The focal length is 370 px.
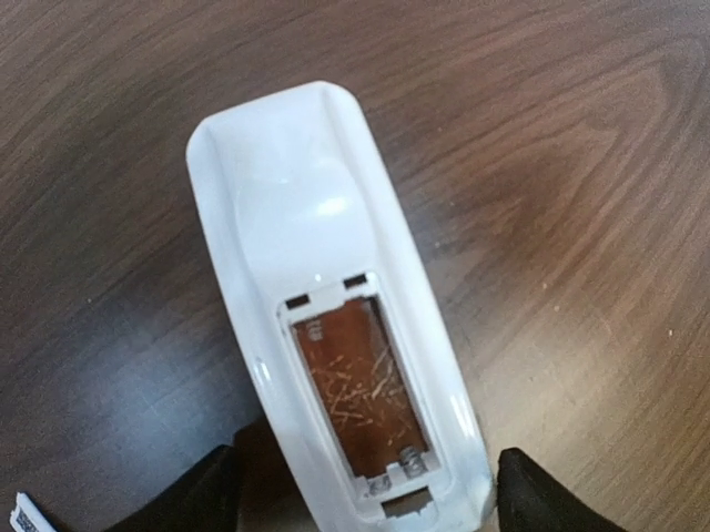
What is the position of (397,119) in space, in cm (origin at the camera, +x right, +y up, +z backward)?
(1.0, 4.9, -10.9)

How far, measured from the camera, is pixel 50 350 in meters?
0.093

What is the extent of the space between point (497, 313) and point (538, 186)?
0.145 feet

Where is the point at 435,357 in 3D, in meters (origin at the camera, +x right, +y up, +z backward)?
(0.017, -0.019, -0.085)

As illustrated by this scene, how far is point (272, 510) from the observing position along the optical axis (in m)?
0.095

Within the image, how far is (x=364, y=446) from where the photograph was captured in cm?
8.5

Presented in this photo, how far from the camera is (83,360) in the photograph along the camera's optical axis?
0.094m

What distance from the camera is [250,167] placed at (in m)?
0.085

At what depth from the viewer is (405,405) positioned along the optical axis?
0.086 m

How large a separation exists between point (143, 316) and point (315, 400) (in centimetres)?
5.9

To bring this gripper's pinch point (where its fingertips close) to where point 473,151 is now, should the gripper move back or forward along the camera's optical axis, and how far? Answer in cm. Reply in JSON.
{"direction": "forward", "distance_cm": 1.7}

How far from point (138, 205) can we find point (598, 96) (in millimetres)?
173

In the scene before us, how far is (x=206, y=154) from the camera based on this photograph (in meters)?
0.086

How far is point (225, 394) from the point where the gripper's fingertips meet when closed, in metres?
0.045

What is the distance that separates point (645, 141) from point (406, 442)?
14.9 centimetres

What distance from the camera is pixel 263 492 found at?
0.314 ft

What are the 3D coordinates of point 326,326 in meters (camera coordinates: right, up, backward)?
(-0.009, -0.011, -0.085)

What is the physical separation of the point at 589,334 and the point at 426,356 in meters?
0.066

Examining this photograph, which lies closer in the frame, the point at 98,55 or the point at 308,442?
the point at 308,442

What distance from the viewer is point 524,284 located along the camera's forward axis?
0.108m

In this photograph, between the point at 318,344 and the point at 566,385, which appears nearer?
the point at 318,344

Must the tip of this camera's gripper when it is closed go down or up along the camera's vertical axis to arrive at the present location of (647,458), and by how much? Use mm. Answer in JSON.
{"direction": "down", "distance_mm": 19}

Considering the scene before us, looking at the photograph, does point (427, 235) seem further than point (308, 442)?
Yes

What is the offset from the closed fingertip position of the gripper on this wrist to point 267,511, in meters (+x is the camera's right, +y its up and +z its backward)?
(-0.030, -0.018, -0.002)

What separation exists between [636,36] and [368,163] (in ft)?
0.554
